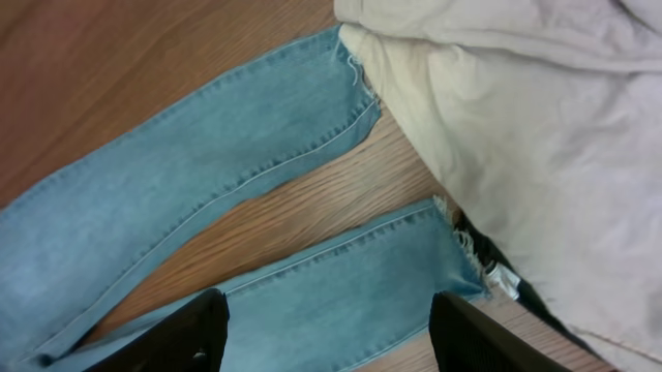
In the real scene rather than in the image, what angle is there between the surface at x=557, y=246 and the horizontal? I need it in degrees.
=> 9
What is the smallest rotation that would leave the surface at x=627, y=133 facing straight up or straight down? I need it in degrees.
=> 15
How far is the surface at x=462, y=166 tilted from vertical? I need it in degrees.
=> 42
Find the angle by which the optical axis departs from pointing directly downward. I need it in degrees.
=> 15
